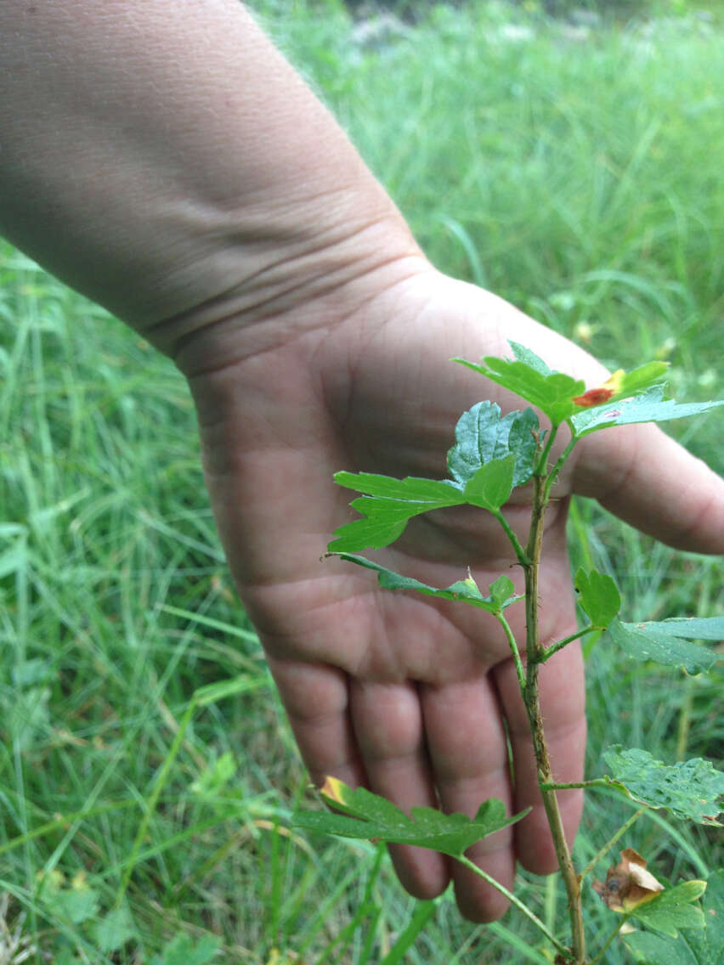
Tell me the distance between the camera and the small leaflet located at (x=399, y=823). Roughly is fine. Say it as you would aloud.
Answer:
thirty-two centimetres
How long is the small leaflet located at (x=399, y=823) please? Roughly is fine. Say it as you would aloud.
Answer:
six centimetres
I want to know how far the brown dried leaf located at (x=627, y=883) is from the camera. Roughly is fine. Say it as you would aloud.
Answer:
thirty-one centimetres
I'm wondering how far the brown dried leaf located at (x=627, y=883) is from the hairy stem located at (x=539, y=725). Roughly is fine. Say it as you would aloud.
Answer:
five centimetres
